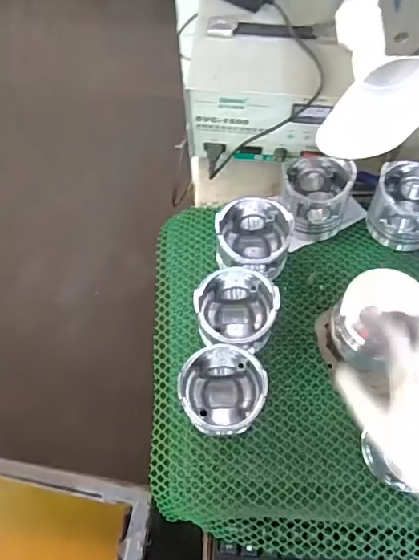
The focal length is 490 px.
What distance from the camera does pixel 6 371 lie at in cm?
135.5

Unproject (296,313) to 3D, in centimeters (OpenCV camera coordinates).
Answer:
(10.9, 4.1, 61.5)

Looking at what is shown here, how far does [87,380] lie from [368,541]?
37.42 inches

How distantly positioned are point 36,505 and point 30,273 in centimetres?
76.7

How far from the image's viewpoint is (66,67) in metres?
1.725

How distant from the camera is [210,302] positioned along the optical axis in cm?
58.9

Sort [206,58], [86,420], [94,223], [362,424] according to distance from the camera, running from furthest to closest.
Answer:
[94,223], [86,420], [206,58], [362,424]

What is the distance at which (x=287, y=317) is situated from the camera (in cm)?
61.4

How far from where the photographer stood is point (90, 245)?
1.510 meters

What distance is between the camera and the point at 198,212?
693mm

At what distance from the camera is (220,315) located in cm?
60.2

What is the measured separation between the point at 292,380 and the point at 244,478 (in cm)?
12.2

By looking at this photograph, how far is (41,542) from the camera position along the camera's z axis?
2.838 feet

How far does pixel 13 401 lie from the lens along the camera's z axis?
1312 mm

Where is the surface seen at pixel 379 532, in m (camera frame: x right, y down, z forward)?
(0.183, 0.271, 0.533)

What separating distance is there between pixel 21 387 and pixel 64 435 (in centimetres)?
19.1

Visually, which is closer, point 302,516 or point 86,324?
point 302,516

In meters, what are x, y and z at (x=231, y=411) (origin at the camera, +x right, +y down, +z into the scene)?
(0.024, 0.137, 0.518)

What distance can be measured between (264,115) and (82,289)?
96.1cm

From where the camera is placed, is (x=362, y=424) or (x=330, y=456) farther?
(x=330, y=456)

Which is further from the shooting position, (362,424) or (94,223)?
(94,223)

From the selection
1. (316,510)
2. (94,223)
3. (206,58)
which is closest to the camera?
(316,510)

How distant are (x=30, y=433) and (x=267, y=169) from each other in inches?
36.93
